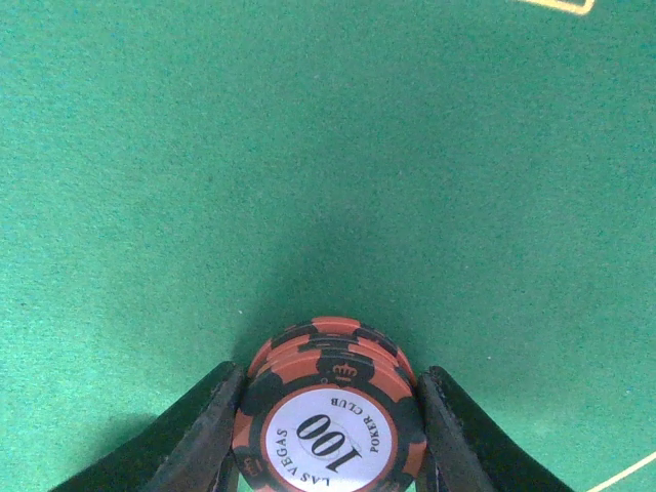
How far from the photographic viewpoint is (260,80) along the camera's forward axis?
80 millimetres

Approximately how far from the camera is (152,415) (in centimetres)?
9.9

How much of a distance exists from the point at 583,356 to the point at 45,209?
12.9 centimetres

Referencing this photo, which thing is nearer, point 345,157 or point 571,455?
point 345,157

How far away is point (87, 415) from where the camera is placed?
0.099 m

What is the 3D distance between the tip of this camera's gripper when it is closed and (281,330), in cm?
1.8

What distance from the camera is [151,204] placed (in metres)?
0.086

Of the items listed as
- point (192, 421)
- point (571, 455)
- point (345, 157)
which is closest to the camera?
point (192, 421)

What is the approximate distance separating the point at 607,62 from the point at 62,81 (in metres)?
0.110

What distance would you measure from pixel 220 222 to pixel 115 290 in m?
0.030

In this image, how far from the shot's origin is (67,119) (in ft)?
0.266

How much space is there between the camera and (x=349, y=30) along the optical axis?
0.078 meters

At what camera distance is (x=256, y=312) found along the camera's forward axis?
0.093 metres

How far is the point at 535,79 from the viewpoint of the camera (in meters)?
0.081

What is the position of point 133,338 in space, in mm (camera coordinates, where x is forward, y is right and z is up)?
(94, -46, -22)

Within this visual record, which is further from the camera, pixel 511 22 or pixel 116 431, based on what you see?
pixel 116 431

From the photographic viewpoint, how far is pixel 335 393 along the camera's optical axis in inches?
3.05

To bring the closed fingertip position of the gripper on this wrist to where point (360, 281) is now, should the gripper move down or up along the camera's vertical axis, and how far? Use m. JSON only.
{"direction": "up", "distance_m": 0.026}

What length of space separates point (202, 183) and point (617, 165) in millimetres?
89

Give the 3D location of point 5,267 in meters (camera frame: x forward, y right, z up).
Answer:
(0.089, -0.072, -0.005)

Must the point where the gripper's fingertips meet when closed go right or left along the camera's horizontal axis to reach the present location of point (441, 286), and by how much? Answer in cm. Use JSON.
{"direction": "right", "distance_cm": 2.5}

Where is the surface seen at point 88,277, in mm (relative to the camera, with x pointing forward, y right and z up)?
(90, -54, -7)

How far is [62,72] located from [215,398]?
2.76 inches

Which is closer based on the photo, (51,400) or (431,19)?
(431,19)

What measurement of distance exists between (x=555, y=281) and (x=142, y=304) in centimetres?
9.5

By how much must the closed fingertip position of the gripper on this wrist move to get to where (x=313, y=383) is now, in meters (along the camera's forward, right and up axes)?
(-0.018, -0.004, 0.007)

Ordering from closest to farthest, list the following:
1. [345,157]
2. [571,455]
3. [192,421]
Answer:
[192,421], [345,157], [571,455]
